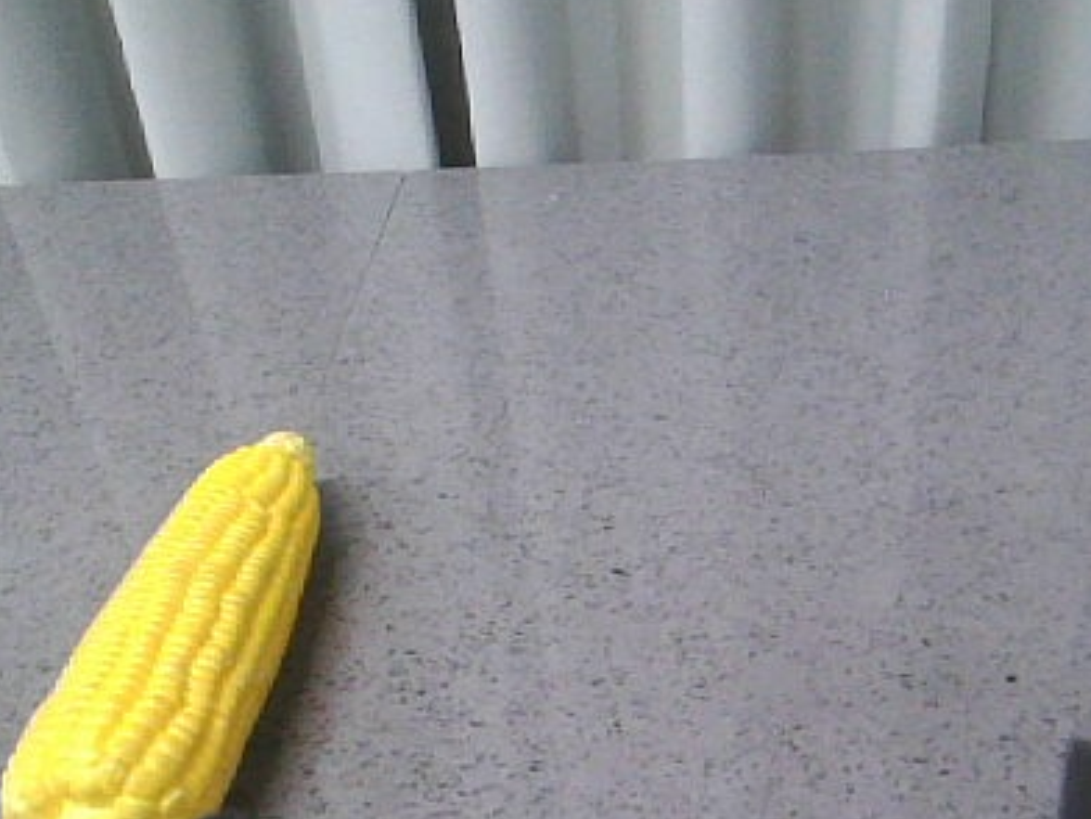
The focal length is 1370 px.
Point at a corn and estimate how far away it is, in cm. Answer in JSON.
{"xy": [123, 759], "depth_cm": 31.8}
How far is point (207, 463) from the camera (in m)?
0.502
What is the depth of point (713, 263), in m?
0.624
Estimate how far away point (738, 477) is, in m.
0.479
